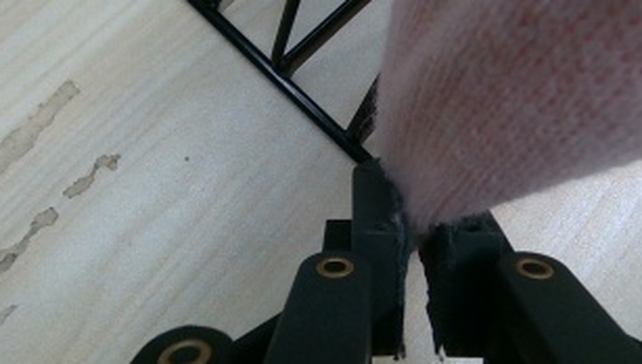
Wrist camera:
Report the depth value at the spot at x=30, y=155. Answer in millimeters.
approximately 145 mm

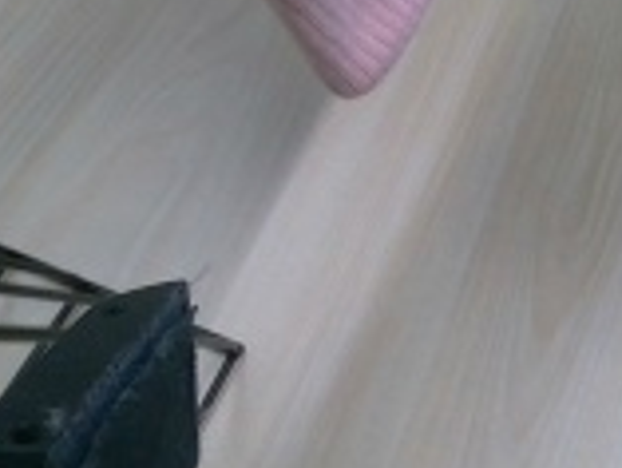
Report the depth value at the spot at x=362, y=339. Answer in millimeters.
approximately 322 mm

